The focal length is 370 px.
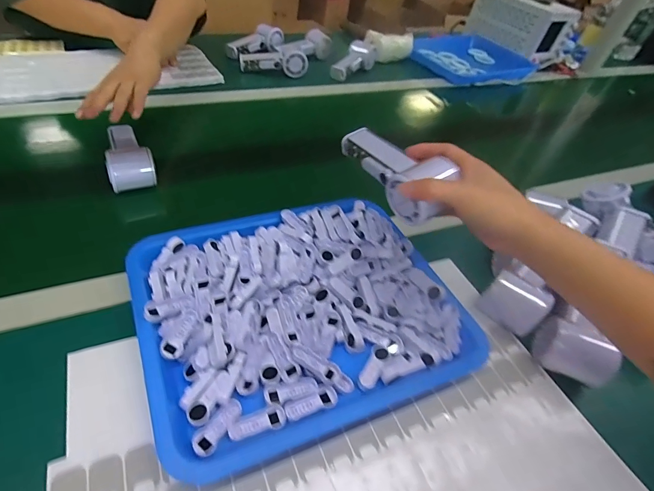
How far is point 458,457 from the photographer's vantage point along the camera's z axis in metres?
0.349

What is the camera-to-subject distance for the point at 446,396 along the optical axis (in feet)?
1.269

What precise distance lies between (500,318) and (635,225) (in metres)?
0.202

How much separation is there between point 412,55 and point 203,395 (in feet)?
3.329

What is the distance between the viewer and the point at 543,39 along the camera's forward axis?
1.097m

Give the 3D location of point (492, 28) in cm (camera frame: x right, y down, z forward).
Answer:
(50.4, -67.3, 121.5)

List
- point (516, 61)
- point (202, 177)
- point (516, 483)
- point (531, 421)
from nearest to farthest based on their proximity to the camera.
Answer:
point (516, 483)
point (531, 421)
point (202, 177)
point (516, 61)

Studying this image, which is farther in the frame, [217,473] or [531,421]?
[531,421]

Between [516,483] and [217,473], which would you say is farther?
[516,483]

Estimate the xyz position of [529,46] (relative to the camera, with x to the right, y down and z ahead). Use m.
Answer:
(0.570, -0.567, 1.127)

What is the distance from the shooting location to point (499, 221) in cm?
34.2

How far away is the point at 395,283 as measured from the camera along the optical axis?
44.4 cm

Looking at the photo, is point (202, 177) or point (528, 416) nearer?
point (528, 416)

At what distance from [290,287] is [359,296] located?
0.081m

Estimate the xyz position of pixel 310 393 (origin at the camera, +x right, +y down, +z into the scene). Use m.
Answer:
(-0.017, 0.139, 0.351)

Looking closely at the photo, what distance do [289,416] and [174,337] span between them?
5.11 inches

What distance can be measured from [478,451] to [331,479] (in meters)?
0.141

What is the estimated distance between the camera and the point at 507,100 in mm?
1229

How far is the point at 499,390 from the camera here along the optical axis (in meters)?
0.405

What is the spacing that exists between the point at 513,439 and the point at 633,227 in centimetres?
30.1

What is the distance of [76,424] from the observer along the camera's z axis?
298mm

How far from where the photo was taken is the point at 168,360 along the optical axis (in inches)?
13.18

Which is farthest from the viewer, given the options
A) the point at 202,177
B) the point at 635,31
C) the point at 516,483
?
the point at 635,31
